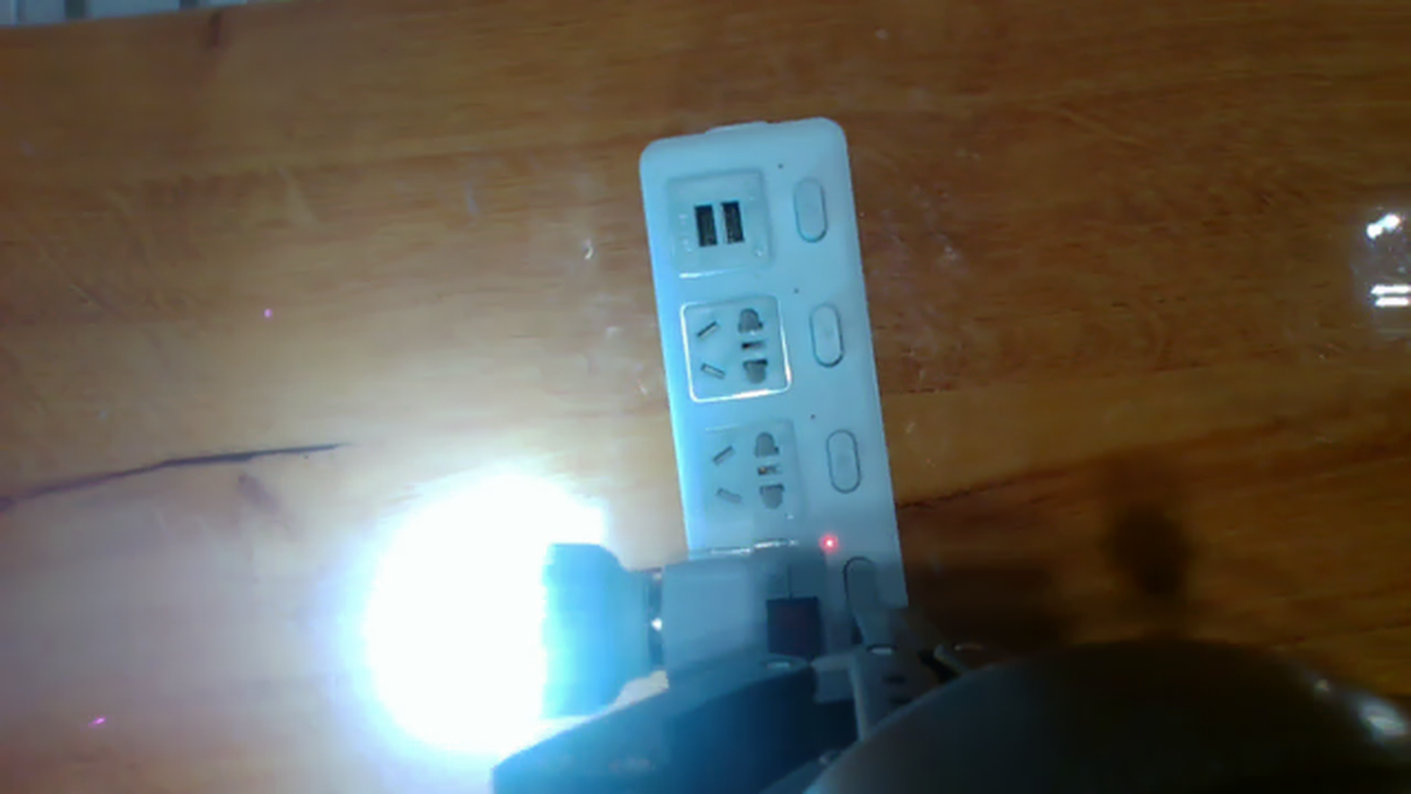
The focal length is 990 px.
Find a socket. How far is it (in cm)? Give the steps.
Location: (733, 331)
Endpoints: (686, 355), (784, 342)
Span in the image = √((784 - 686)² + (355 - 342)²) = 99 px
Actual span ≈ 3.3 cm
Distance from the camera = focal length × actual span / span in the image = 990 × 3.3 / 99 = 33.0 cm
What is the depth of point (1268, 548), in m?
0.352
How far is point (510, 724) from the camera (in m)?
0.360
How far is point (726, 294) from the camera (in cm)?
33.0
